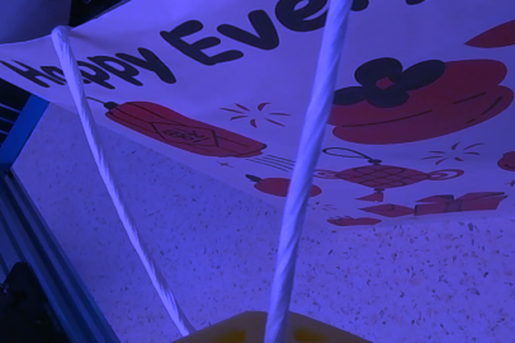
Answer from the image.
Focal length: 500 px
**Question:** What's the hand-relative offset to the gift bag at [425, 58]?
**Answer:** 0.039 meters to the right, then 0.038 meters up, then 0.053 meters forward

